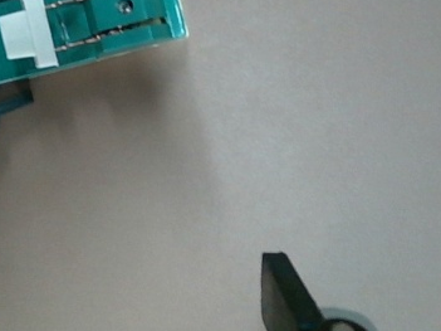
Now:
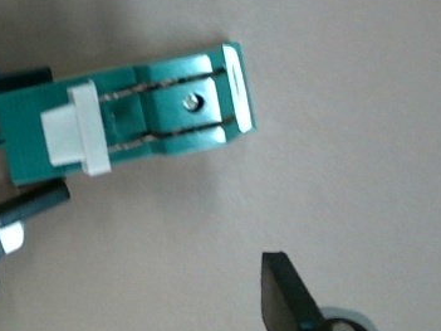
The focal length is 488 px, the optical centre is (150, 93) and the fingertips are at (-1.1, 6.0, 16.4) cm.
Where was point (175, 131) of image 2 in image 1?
[109, 30]
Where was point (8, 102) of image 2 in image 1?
out of view
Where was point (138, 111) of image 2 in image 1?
[83, 20]
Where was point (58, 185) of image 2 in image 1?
[25, 93]
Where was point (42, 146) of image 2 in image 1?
[1, 47]
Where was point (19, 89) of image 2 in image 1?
out of view
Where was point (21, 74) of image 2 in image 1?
out of view
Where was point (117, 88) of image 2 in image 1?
out of view
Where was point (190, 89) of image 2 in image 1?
out of view
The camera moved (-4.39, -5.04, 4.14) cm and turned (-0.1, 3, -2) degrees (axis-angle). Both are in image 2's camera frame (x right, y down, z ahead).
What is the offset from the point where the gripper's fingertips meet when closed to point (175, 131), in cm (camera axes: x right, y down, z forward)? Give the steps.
Same point in image 1: (109, 30)
Lens distortion: small
With the camera's turn undone = (109, 30) rotated by (0.1, -3, 2) degrees = (85, 27)
Disparity in y = 27 − 131 = -104 px
Pixels from centre = 27 − 93 = -66 px
Depth = (focal length × move down − pixels from centre × move ahead) ÷ disparity = (488 × (-5.04) − (-66) × 4.14) ÷ (-104) = (-2459.52 − (-273.24)) ÷ (-104) = -2186.28 ÷ (-104) = 21.0 cm
Right of the camera = (x − centre x) × depth ÷ focal length = (175 − 150) × 21.0 ÷ 488 = 1.1 cm
Down from the camera = (y − centre y) × depth ÷ focal length = (131 − 93) × 21.0 ÷ 488 = 1.6 cm
From the fingertips = (right, down, depth) − fingertips = (1.1, 1.6, 21.0) − (-1.1, 6.0, 16.4) = (2.2, -4.4, 4.6) cm
Between the fingers? no
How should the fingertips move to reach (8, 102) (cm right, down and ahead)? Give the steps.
Same point in image 1: out of view, so can't triangulate
Depth by eye ≈ 22.3 cm
Right of the camera = (x − centre x) × depth ÷ focal length = (8 − 150) × 22.3 ÷ 488 = -6.5 cm
Down from the camera = (y − centre y) × depth ÷ focal length = (102 − 93) × 22.3 ÷ 488 = 0.4 cm
From the fingertips = (right, down, depth) − fingertips = (-6.5, 0.4, 22.3) − (-1.1, 6.0, 16.4) = (-5.4, -5.6, 5.9) cm
Between the fingers? no
